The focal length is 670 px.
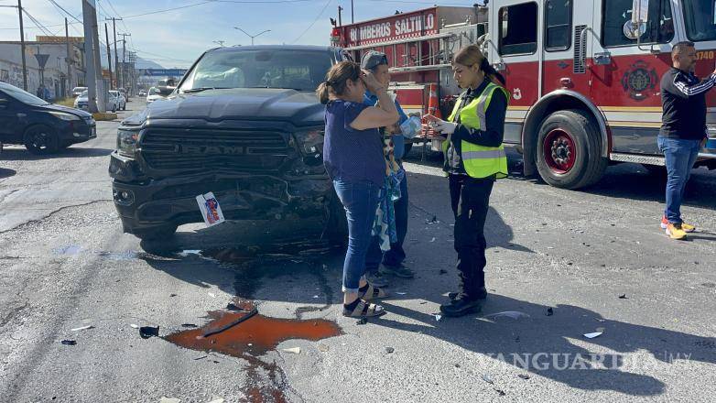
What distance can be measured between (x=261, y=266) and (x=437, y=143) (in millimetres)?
5933

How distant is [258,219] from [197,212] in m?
0.50

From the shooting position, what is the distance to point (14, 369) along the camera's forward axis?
3.71 metres

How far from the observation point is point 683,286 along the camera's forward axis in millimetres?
5098

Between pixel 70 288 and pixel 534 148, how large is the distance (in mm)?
6708

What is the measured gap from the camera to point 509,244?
21.2 ft

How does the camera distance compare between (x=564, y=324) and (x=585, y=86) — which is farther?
(x=585, y=86)

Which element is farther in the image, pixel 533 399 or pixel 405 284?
pixel 405 284

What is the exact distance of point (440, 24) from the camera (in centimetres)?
1138

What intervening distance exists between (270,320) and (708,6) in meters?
6.16

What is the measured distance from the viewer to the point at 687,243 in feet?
21.0

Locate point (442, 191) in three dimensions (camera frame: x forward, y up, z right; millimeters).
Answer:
(9469, 137, 1203)

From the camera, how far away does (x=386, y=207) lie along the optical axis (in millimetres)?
4961

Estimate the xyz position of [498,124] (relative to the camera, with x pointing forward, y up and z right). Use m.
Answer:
(4.28, 0.50, 0.90)

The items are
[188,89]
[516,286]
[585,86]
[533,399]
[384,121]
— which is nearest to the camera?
[533,399]

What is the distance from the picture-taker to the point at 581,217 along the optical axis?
24.9ft

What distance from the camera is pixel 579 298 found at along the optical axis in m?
4.84

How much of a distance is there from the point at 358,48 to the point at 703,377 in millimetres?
11199

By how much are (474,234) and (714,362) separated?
62.5 inches

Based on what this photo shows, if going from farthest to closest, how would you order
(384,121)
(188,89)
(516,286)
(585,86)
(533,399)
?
(585,86) → (188,89) → (516,286) → (384,121) → (533,399)

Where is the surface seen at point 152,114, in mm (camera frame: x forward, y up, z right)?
(5559, 722, -1714)

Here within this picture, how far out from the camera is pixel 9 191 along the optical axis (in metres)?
9.73

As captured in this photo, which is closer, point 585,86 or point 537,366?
point 537,366
